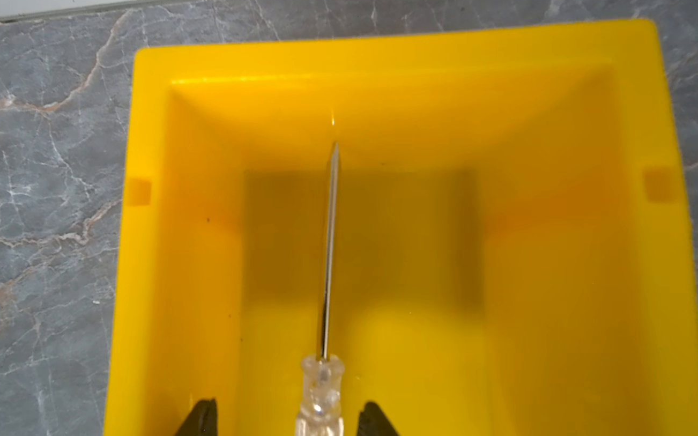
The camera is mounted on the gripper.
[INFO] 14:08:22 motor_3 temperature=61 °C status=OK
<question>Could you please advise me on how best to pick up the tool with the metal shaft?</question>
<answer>Grip it firmly by its clear handle and keep the tip pointed away from anyone nearby.</answer>
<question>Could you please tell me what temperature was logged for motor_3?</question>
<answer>61 °C</answer>
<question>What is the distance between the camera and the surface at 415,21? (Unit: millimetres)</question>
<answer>174mm.</answer>
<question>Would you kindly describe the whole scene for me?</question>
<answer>A yellow plastic bin sits on a grey, marble-patterned surface with pale veins. Inside it is a tool with a thin metal shaft and a clear handle, and two dark gripper tips show at the bottom edge of the view.</answer>
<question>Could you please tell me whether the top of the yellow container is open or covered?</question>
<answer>It's open.</answer>
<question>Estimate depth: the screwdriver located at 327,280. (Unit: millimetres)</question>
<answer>150mm.</answer>
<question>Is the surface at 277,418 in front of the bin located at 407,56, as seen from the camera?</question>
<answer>No.</answer>
